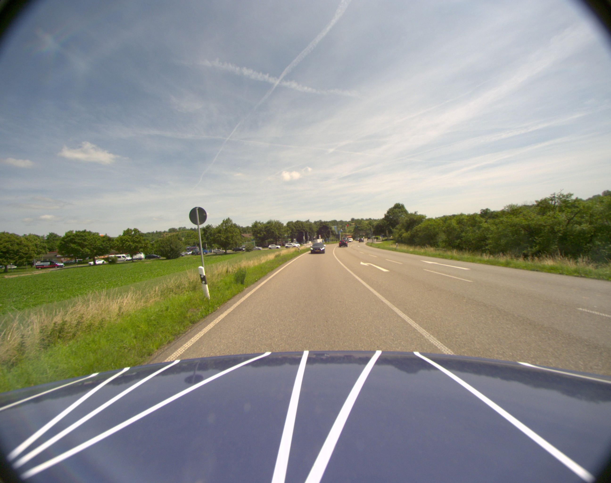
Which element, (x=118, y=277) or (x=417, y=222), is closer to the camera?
(x=118, y=277)

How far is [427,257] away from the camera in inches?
714

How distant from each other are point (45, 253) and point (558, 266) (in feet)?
380

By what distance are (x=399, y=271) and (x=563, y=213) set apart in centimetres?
1470

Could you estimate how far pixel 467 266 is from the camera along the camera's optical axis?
38.9ft

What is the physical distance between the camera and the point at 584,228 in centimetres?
1305

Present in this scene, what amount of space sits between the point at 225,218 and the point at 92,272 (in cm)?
3405

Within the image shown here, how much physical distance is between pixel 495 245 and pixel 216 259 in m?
44.9

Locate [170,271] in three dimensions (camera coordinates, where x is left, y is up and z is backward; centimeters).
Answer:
(1885, -376, -2974)

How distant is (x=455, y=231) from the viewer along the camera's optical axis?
28262 mm

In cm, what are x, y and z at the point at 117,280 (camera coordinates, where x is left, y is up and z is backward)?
(2057, -401, -2336)

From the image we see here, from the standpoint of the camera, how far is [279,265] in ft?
48.4

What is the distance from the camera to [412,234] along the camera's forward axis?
159 feet

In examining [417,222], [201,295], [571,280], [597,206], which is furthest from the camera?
[417,222]

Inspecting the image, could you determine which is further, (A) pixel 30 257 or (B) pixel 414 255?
(A) pixel 30 257

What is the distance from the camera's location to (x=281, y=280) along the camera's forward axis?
9.31 m

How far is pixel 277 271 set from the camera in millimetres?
12392

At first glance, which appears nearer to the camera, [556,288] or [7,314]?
[556,288]

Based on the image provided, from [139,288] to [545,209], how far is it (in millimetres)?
31350

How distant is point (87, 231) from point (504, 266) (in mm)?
81797

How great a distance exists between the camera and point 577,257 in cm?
1418

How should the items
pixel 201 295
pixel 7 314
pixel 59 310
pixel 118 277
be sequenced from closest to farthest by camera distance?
pixel 201 295, pixel 59 310, pixel 7 314, pixel 118 277

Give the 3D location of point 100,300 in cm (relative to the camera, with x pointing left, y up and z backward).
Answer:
(1221, -333, -1270)
